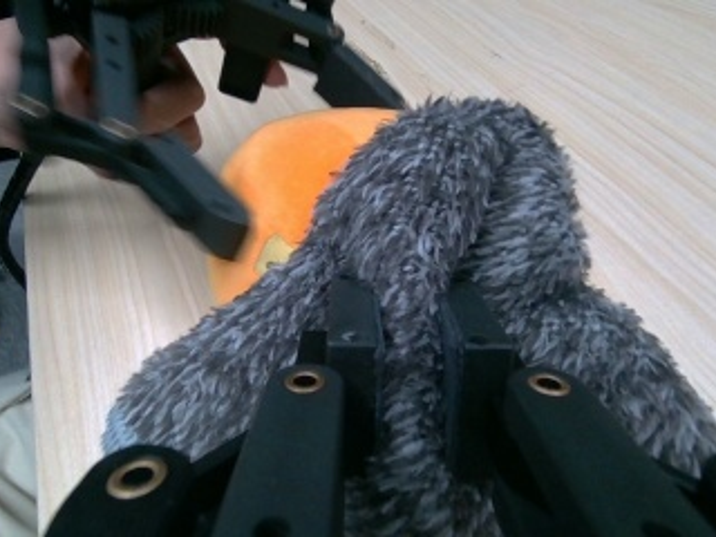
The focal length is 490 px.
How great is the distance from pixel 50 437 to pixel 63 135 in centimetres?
13.9

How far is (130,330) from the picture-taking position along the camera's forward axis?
0.779 feet

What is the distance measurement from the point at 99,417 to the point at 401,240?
18.5 cm

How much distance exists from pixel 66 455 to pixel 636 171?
1.039ft

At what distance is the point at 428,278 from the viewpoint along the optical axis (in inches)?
3.40

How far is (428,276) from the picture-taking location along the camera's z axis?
0.284ft

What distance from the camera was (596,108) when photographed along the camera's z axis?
312 millimetres

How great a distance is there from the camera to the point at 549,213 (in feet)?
0.307

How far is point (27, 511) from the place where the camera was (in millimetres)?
286

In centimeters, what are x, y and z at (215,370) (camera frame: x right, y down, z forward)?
(-2.5, 1.8, 8.6)

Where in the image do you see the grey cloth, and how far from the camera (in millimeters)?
(455, 224), 90 millimeters

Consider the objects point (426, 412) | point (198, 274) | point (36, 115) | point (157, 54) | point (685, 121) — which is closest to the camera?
point (426, 412)

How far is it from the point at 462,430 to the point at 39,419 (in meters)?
0.213

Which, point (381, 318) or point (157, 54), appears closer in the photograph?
point (381, 318)

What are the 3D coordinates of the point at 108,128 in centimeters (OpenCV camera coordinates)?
(-7.2, -4.0, 13.8)

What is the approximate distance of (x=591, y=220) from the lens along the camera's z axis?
254 mm

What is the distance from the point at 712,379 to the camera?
0.643 feet

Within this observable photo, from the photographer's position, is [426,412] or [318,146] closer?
[426,412]
